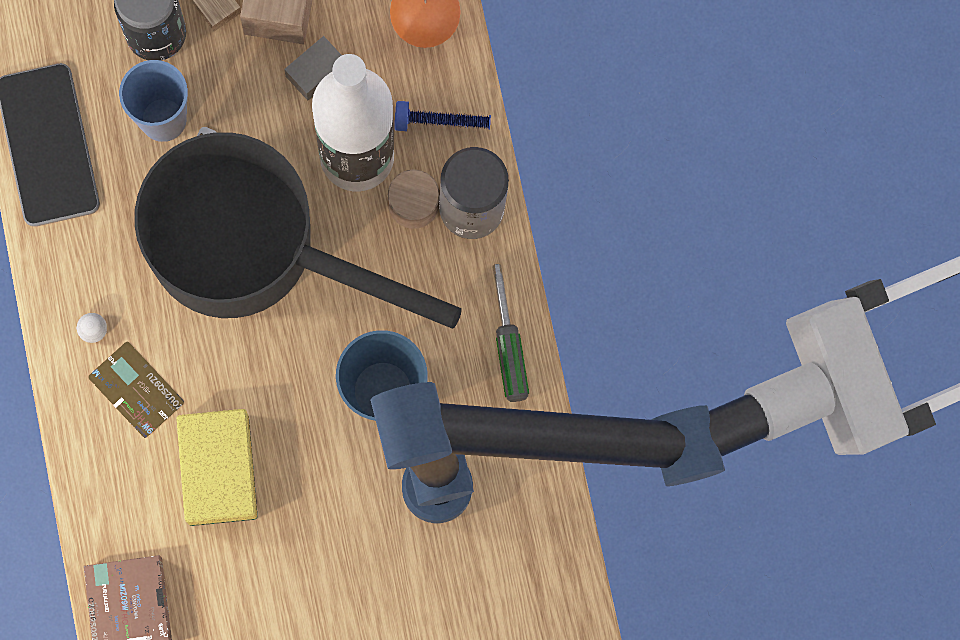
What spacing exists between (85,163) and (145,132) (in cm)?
7.2

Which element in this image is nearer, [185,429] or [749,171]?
[185,429]

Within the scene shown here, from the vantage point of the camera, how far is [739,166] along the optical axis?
134.49 inches

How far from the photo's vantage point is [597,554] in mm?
2411

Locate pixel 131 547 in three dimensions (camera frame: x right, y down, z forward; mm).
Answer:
(-343, 224, 2400)

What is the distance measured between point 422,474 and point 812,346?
358 millimetres

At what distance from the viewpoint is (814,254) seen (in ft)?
11.139

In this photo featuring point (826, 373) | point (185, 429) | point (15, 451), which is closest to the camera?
point (826, 373)

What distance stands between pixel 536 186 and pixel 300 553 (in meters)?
1.112

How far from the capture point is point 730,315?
337.6 centimetres

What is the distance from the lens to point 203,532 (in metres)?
2.405

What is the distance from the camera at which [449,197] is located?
235.1 cm

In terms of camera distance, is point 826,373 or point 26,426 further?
point 26,426

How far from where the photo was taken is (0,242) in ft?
11.049

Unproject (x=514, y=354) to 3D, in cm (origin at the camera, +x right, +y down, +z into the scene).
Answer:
(3.4, 3.4, 242.3)

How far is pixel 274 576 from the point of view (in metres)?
2.399

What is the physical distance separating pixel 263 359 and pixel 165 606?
265 mm

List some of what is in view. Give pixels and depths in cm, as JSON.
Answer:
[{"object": "cylinder", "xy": [413, 199], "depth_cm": 243.1}, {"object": "ball", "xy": [91, 327], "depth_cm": 241.0}]
